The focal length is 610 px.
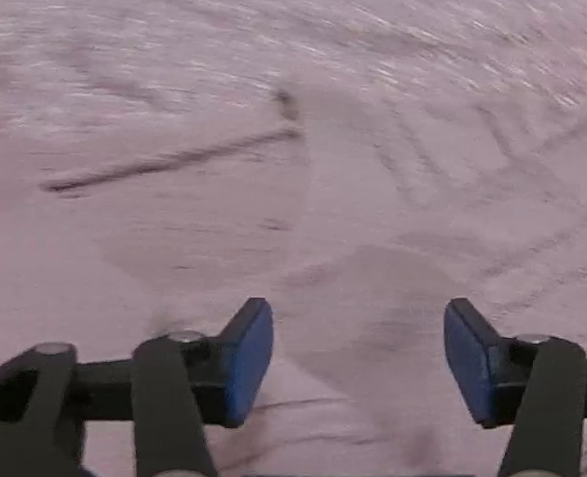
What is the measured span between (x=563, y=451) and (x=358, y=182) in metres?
0.22

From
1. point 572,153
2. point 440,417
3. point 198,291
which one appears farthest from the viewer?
point 572,153

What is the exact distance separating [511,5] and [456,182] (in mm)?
201

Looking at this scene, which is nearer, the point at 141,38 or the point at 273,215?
the point at 273,215

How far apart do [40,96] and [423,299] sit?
24.2 cm

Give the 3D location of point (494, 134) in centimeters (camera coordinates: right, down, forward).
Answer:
(10.2, -5.2, 29.3)

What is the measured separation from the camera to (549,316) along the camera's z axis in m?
0.23

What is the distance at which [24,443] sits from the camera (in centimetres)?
6.8

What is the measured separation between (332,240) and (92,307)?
0.344 ft

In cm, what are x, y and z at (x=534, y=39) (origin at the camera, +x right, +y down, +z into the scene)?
(16.0, -13.2, 36.8)

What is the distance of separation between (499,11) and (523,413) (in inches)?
14.86

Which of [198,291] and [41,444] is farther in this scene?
[198,291]

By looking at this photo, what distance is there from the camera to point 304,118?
30.5 cm

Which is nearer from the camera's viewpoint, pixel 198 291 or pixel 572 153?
pixel 198 291

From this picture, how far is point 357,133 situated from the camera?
0.30 metres

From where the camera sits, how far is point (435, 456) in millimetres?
199

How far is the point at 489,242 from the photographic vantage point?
25.3 centimetres

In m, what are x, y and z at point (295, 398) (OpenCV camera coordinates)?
(0.000, 0.056, 0.210)

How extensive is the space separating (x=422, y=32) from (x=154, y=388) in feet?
1.09

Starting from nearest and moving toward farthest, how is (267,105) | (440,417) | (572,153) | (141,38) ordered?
(440,417), (572,153), (267,105), (141,38)

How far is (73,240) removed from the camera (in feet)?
0.85

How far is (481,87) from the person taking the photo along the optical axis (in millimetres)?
329

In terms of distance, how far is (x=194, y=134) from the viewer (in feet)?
0.99
